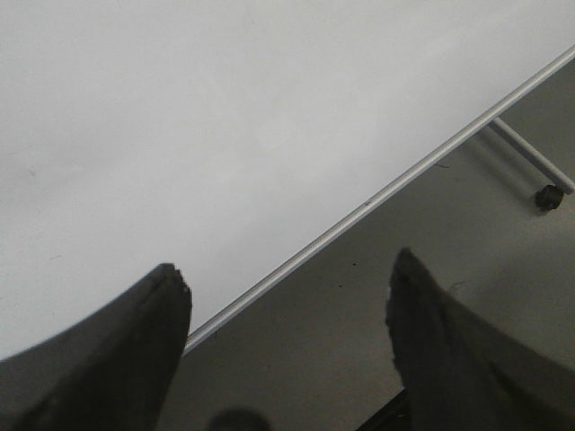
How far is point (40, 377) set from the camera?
2.63 inches

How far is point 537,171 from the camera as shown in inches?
49.37

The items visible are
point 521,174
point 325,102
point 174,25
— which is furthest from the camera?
point 521,174

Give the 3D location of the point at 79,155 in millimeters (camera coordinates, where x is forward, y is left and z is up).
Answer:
(314, 148, 28)

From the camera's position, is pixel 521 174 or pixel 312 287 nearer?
pixel 312 287

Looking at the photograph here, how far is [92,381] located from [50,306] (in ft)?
1.068

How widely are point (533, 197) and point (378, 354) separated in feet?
2.035

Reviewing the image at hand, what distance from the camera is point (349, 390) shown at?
105.9 centimetres

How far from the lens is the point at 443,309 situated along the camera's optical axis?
3.55 inches

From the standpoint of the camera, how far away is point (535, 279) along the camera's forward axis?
114.4 cm

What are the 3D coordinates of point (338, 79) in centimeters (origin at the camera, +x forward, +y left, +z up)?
(39.8, -4.5, 10.5)

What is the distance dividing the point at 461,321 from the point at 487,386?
17mm

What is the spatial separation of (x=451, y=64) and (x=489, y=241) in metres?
0.863

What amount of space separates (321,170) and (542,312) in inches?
37.49

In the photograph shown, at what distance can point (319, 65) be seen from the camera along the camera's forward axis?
15.04 inches

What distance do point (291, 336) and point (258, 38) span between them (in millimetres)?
915

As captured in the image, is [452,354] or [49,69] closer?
[452,354]

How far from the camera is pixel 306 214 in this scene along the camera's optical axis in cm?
45.0

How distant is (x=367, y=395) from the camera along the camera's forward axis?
105.0cm

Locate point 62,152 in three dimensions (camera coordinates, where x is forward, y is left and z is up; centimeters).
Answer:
(30.8, 15.6, 3.0)

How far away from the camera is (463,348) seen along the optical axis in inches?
3.10

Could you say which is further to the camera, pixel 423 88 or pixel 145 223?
pixel 423 88

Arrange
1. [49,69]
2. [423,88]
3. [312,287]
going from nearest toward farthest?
[49,69] → [423,88] → [312,287]
